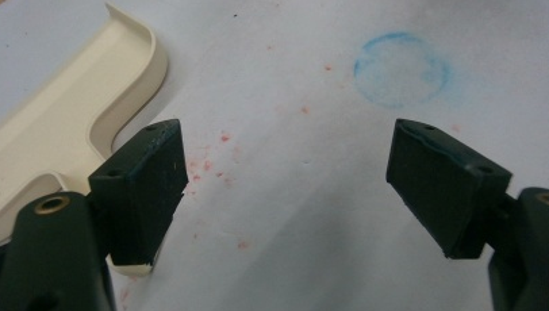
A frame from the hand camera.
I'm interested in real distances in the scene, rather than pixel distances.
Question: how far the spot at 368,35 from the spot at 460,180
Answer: 0.118m

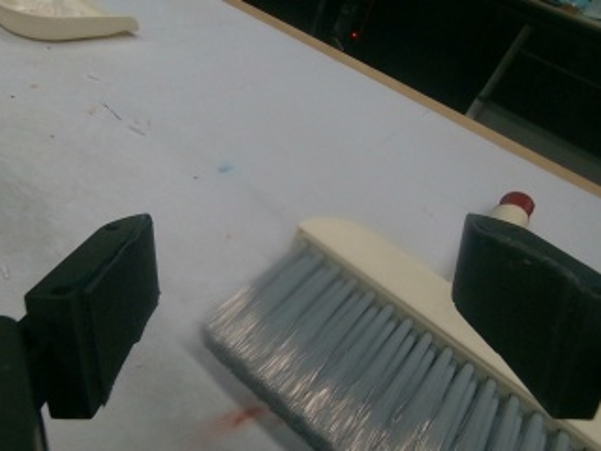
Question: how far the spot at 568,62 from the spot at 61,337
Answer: 1.723m

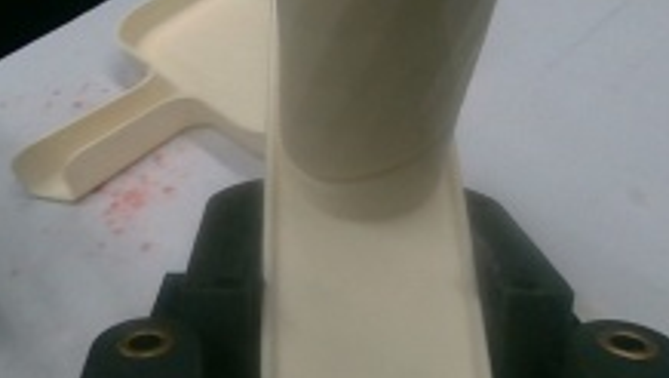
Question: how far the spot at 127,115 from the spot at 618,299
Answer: 0.228m

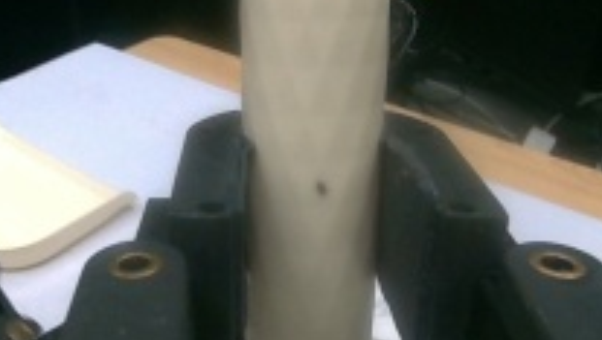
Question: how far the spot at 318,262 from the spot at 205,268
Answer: 0.022m

